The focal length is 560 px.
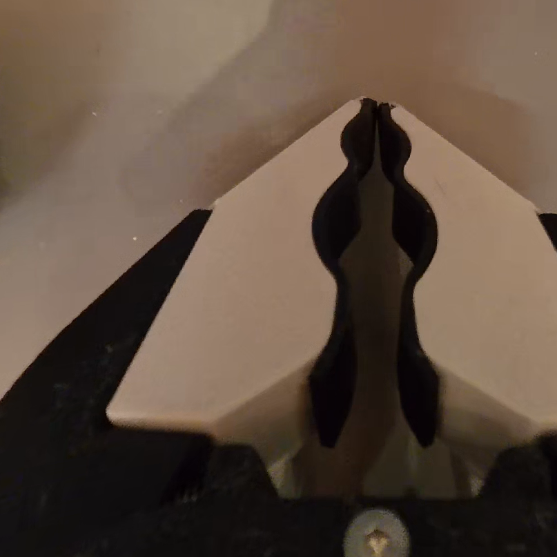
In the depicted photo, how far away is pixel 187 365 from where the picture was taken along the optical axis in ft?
0.254

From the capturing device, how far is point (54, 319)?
0.448 ft

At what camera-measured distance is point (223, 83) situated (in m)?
0.146

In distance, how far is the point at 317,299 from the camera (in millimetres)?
82

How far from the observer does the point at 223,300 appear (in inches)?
3.34

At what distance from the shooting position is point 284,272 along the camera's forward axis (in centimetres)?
8.7

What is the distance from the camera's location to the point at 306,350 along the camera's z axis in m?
0.076

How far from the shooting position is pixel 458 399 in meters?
0.070

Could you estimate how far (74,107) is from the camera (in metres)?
0.139
